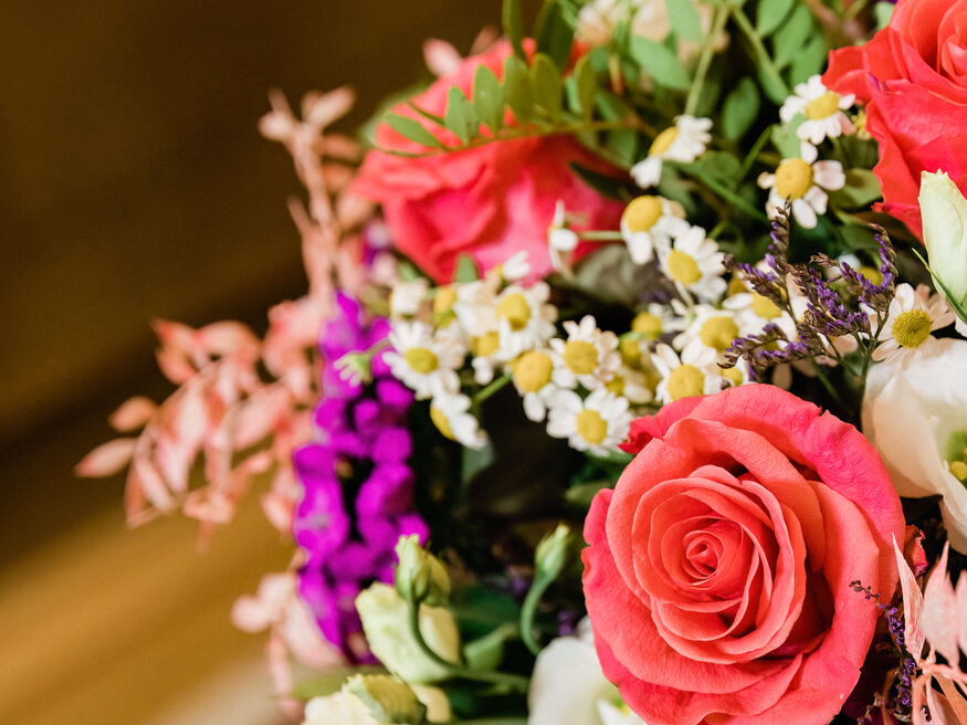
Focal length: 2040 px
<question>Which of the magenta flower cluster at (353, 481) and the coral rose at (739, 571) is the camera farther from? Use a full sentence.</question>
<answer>As for the magenta flower cluster at (353, 481) and the coral rose at (739, 571), the farther away is the magenta flower cluster.</answer>
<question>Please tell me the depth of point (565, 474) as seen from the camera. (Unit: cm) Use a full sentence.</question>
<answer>Point (565, 474) is at a depth of 47.1 cm.</answer>
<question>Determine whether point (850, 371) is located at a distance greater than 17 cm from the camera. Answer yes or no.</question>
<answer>Yes.</answer>
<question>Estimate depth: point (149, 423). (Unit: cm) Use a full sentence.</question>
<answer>The camera sees point (149, 423) at a depth of 54.8 cm.</answer>
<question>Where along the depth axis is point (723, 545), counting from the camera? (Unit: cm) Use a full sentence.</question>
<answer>Point (723, 545) appears at a camera distance of 36.6 cm.</answer>
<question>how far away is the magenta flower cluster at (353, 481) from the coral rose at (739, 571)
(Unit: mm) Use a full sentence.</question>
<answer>The coral rose at (739, 571) and the magenta flower cluster at (353, 481) are 134 mm apart.</answer>
